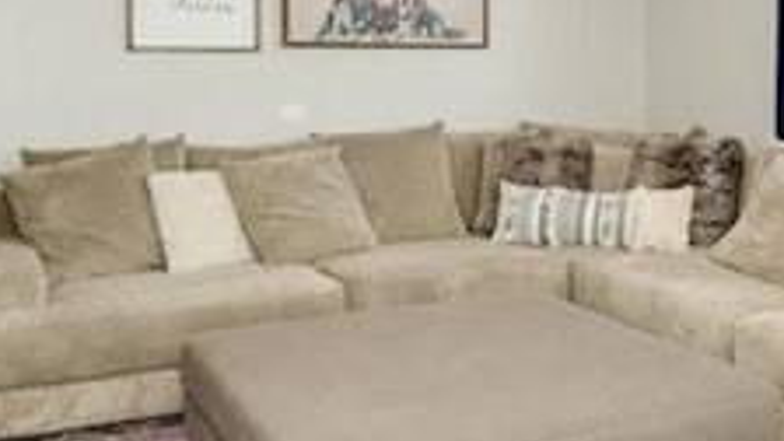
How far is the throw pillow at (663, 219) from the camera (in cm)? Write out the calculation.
Opposite edges: (623, 219), (692, 219)
True size ≈ 30.3 cm
Size in the image = 692 − 623 = 69 px
Focal length ≈ 1060 px
Distance from the camera = focal length × true size ÷ size in the image = 1060 × 30.3 ÷ 69 = 465.5 cm
